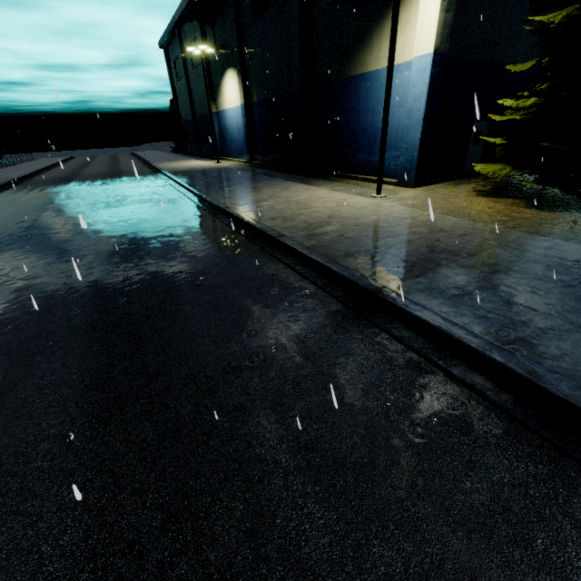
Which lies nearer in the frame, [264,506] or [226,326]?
[264,506]

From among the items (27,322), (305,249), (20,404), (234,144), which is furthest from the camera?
(234,144)

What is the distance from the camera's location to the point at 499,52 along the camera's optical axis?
14172 mm

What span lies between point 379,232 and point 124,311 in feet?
21.1

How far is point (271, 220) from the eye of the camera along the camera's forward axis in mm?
9648

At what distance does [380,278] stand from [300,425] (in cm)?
340

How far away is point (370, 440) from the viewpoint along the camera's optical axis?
299 cm

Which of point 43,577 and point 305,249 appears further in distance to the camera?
point 305,249

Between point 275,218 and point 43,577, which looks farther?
point 275,218

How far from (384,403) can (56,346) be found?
5.00 meters

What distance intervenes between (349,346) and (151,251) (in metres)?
6.56

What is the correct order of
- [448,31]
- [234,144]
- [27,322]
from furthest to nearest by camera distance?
[234,144] → [448,31] → [27,322]

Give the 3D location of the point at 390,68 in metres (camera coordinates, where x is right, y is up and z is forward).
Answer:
(3.70, 8.18, 10.70)

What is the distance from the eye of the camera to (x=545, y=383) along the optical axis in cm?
316

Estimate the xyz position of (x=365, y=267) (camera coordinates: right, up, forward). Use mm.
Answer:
(1561, 482, 6055)

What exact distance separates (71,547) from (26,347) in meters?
3.59

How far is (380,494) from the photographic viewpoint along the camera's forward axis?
8.36 ft

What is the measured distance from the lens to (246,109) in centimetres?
2738

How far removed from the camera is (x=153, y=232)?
9930 millimetres

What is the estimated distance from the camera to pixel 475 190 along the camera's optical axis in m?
13.0

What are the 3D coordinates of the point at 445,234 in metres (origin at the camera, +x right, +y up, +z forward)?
(4.04, 1.46, 7.59)

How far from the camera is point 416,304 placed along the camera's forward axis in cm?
467

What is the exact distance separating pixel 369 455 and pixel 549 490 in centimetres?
150
